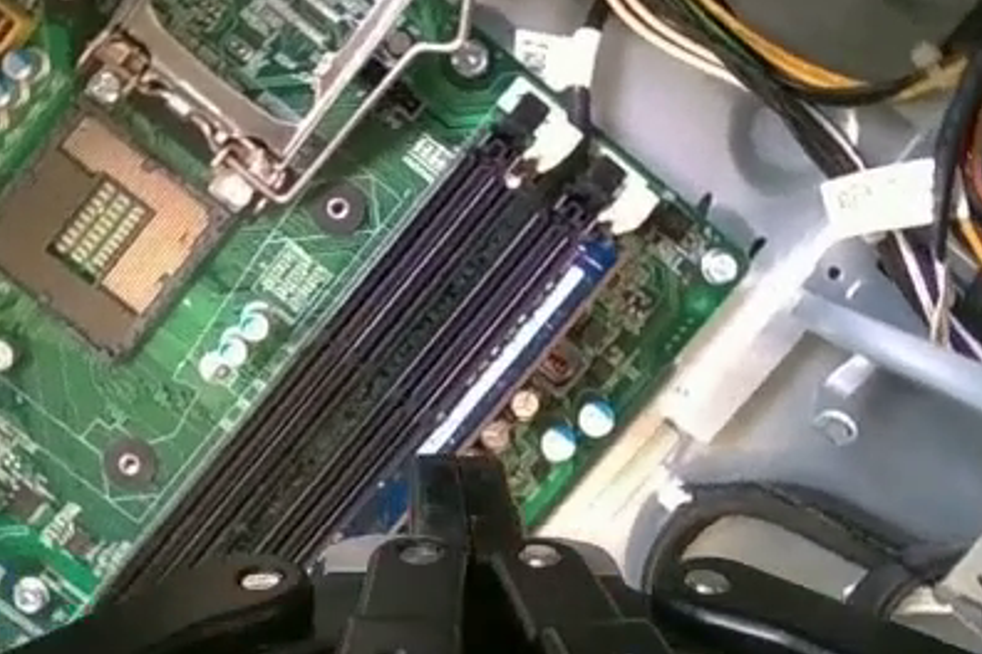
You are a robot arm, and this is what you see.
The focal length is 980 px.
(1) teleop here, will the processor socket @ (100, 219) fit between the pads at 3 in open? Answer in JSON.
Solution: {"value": true}
